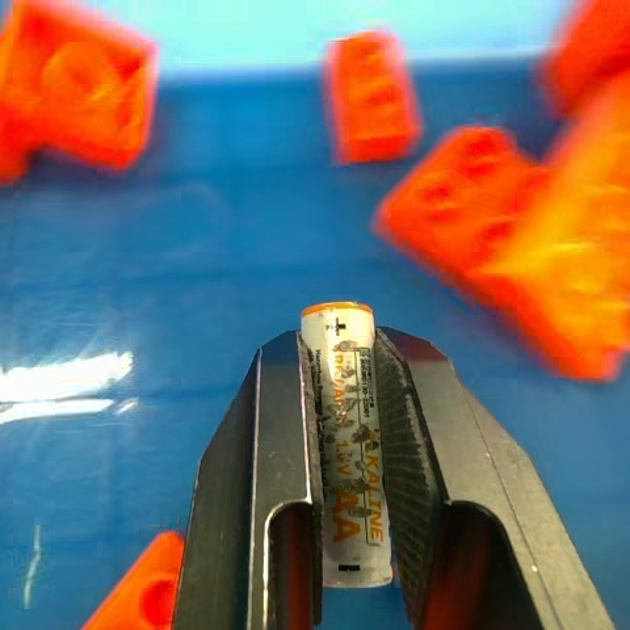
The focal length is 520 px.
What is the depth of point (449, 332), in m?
0.119
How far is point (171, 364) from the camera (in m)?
0.119
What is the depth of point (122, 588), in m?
0.093
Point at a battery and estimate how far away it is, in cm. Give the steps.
Location: (345, 432)
Edge pixels: (336, 302), (356, 587)
Size in pixels = √((356 - 336)² + (587 - 302)²) = 286 px
True size ≈ 4.9 cm
Distance from the camera = focal length × true size / size in pixels = 520 × 4.9 / 286 = 8.9 cm
